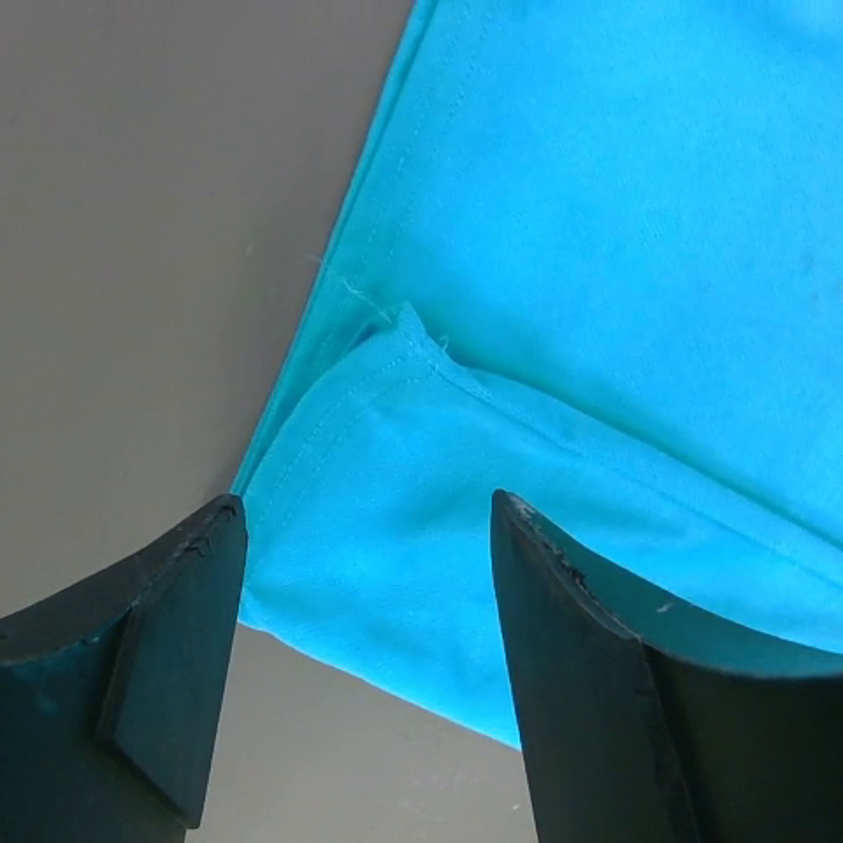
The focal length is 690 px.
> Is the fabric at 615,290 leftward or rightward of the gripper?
From what I can see, right.
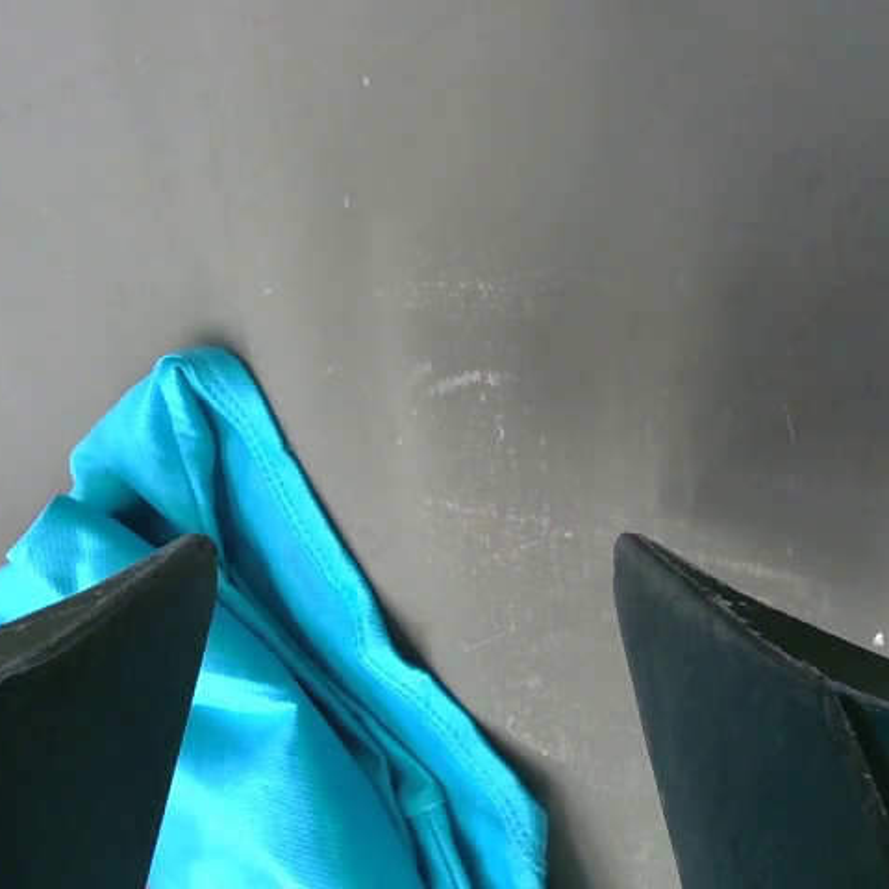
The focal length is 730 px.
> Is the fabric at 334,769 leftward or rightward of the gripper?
From what I can see, left.
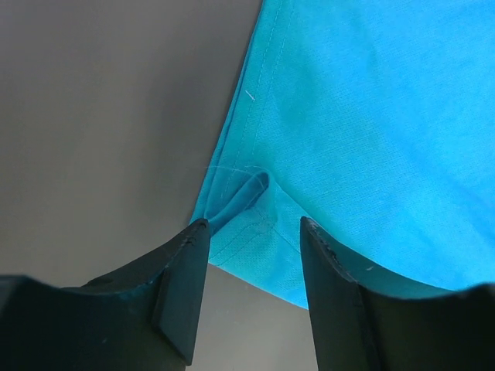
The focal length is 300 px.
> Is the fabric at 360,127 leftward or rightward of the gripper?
From what I can see, right.
